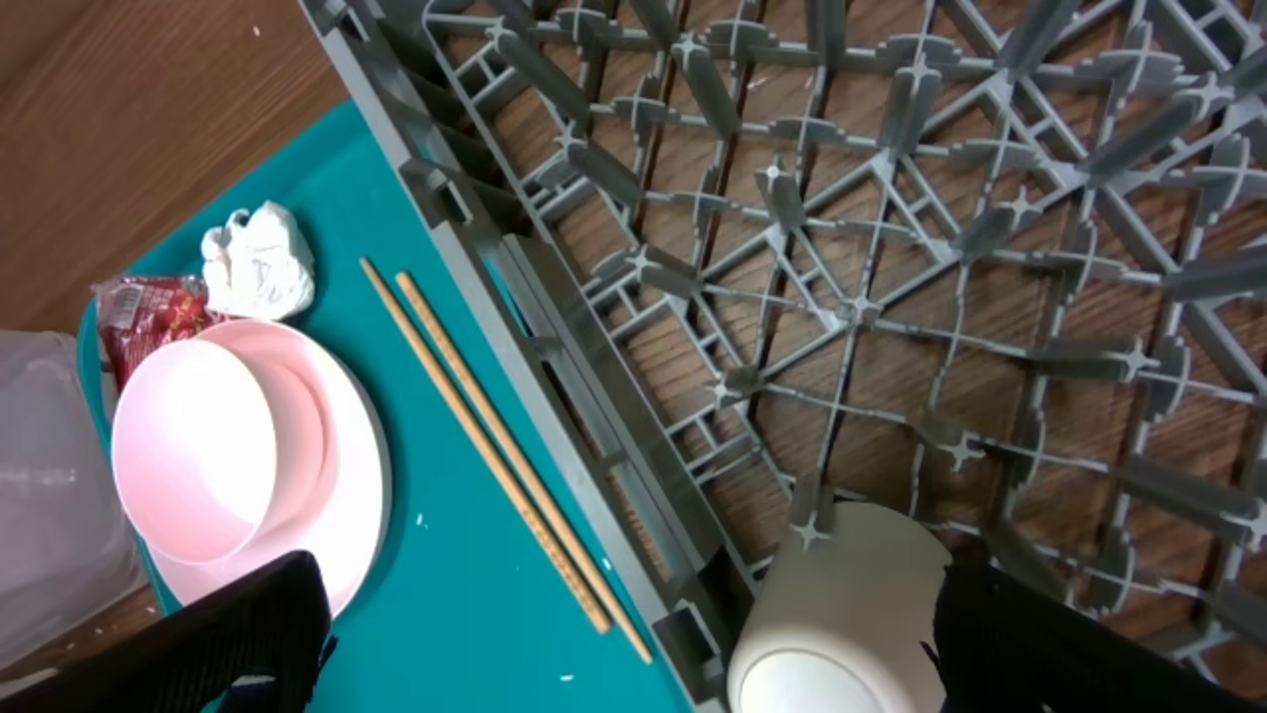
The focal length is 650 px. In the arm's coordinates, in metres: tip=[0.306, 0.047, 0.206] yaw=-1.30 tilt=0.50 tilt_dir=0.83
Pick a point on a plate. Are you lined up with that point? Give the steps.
Plate: at (337, 527)
Where the gripper would land: (757, 429)
Error right in the picture ≈ -0.235 m
Error up in the picture ≈ -0.066 m
Picture right, in the arm's axes = (cos(yaw), sin(yaw)) = (cos(-1.30), sin(-1.30)) = (0.267, -0.964)
Picture up, in the arm's axes = (-sin(yaw), cos(yaw)) = (0.964, 0.267)
Move = error right · picture right + error up · picture up = -0.235 · (0.267, -0.964) + (-0.066) · (0.964, 0.267) = (-0.126, 0.209) m
New position = tip + move = (0.306, 0.047) + (-0.126, 0.209) = (0.180, 0.256) m
Distance to move = √((-0.126)² + 0.209²) = 0.244 m
Lined up (within 0.02 m)? 0.244 ≥ 0.02, so no
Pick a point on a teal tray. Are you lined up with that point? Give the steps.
Teal tray: at (464, 632)
Where the gripper would land: (757, 429)
Error right in the picture ≈ -0.157 m
Error up in the picture ≈ -0.118 m
Picture right, in the arm's axes = (cos(yaw), sin(yaw)) = (cos(-1.30), sin(-1.30)) = (0.267, -0.964)
Picture up, in the arm's axes = (-sin(yaw), cos(yaw)) = (0.964, 0.267)
Move = error right · picture right + error up · picture up = -0.157 · (0.267, -0.964) + (-0.118) · (0.964, 0.267) = (-0.156, 0.120) m
New position = tip + move = (0.306, 0.047) + (-0.156, 0.120) = (0.150, 0.167) m
Distance to move = √((-0.156)² + 0.120²) = 0.197 m
Lined up (within 0.02 m)? 0.197 ≥ 0.02, so no
